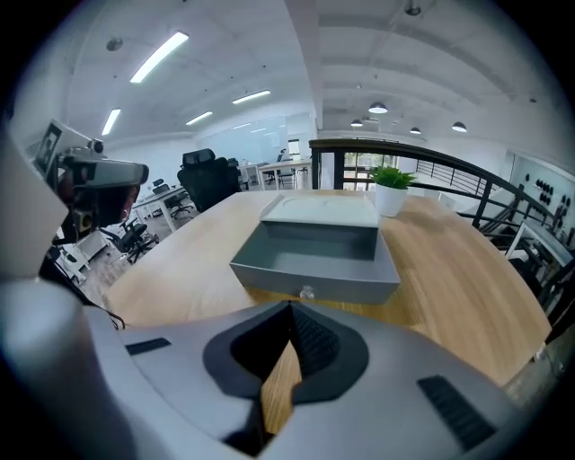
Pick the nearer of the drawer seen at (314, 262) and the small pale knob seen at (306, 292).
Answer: The small pale knob
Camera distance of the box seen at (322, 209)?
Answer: 29.4 centimetres
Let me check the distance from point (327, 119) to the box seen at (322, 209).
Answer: 684.0 centimetres
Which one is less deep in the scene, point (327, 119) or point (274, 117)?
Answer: Point (274, 117)
